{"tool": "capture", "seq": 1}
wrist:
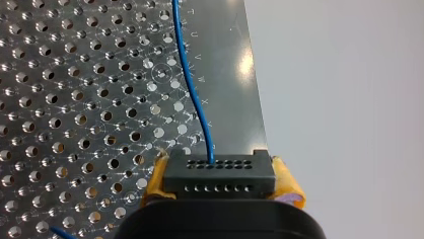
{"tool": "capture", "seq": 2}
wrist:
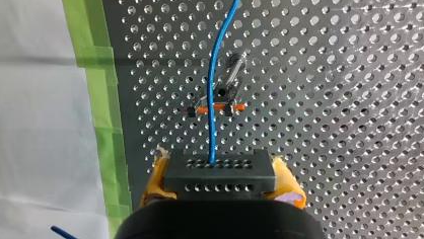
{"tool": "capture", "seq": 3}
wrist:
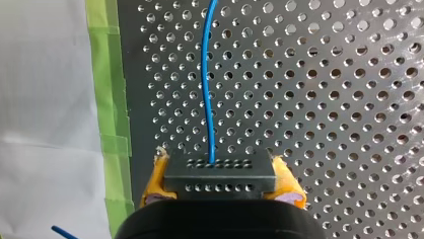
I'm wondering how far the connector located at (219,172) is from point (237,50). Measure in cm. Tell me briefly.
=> Close to 21.2 centimetres.
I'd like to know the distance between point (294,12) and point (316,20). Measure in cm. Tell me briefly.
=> About 2.1 centimetres.
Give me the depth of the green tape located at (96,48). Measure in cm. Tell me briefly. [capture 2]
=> Estimated at 37.6 centimetres.
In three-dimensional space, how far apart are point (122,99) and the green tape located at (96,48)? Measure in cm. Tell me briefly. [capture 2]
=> About 6.9 centimetres.
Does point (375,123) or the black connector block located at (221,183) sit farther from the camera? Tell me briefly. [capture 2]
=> My answer is point (375,123).
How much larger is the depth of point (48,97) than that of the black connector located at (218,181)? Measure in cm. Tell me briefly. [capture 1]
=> by 14.2 centimetres
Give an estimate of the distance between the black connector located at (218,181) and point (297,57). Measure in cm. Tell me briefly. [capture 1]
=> About 21.1 centimetres apart.
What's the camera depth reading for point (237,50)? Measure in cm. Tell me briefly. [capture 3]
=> Its depth is about 30.0 centimetres.
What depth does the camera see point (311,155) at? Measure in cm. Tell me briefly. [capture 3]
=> Point (311,155) sits about 30.9 centimetres away.
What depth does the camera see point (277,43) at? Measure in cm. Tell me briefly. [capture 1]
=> Around 28.4 centimetres.
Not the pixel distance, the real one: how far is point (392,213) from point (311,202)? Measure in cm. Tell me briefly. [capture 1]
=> Straight line: 8.1 centimetres.
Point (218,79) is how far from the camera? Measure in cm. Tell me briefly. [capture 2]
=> 36.2 centimetres.
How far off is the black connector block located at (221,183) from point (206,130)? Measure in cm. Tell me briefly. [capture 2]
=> It's about 28.2 centimetres.
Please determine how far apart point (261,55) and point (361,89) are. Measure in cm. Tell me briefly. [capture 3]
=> Looks like 9.6 centimetres.
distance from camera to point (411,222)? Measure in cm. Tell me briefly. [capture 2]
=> Close to 38.4 centimetres.
